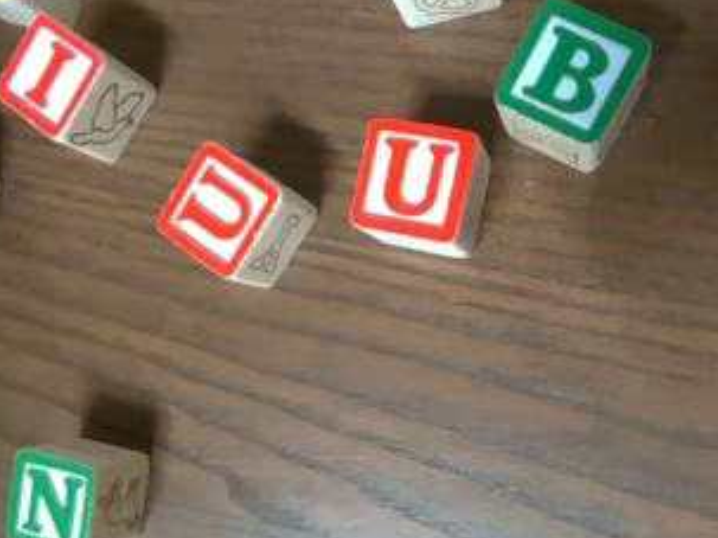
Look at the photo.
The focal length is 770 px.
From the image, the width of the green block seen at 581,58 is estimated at 2.9 cm.
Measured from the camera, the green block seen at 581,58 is 19.3 cm away.
